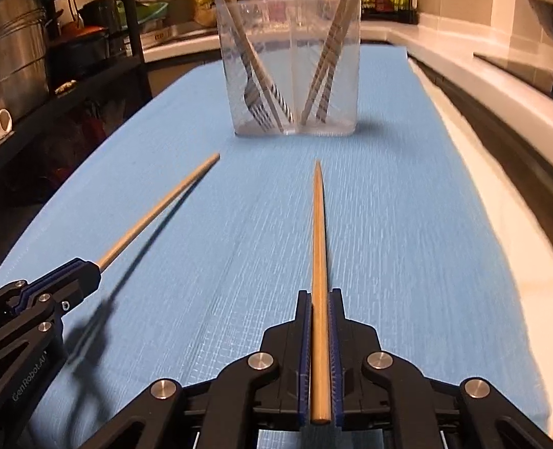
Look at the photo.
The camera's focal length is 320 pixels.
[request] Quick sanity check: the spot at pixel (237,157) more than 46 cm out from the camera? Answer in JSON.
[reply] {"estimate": false}
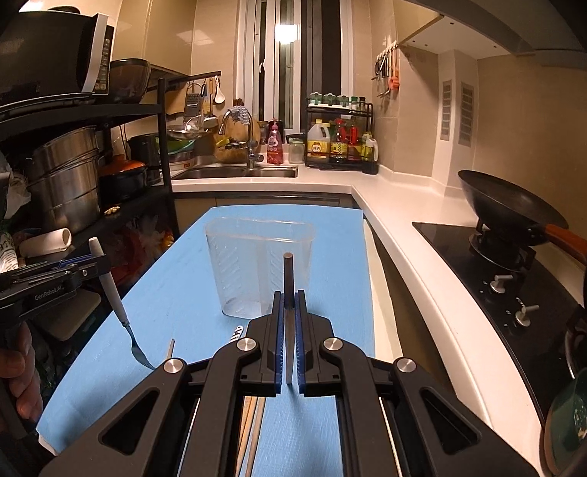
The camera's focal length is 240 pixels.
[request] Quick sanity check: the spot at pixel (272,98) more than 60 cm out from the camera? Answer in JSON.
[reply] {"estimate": true}
